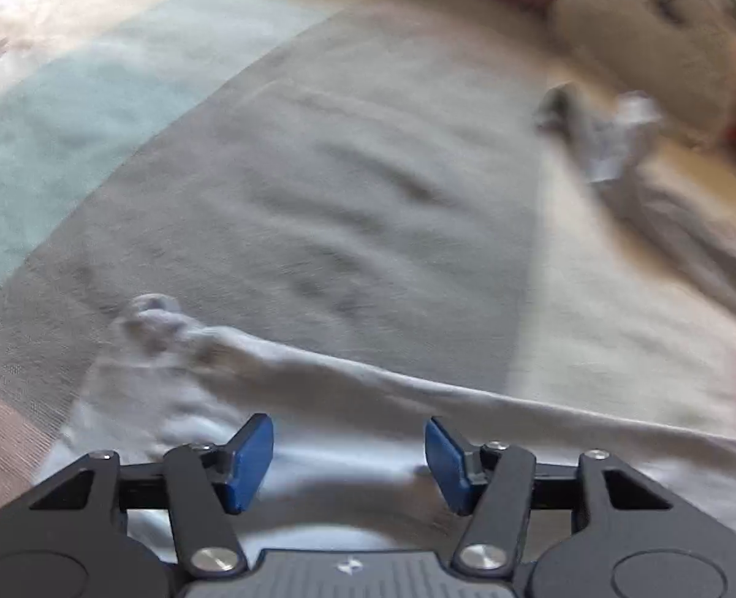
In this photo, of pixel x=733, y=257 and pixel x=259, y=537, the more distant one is pixel x=733, y=257.
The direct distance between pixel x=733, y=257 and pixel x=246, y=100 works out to 417 mm.
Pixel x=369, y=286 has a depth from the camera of 212 mm.
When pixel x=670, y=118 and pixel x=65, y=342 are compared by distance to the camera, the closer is pixel x=65, y=342.
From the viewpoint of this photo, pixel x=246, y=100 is 284 mm away.
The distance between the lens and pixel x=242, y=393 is 166 mm.
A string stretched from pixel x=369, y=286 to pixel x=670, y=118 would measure 524 mm.
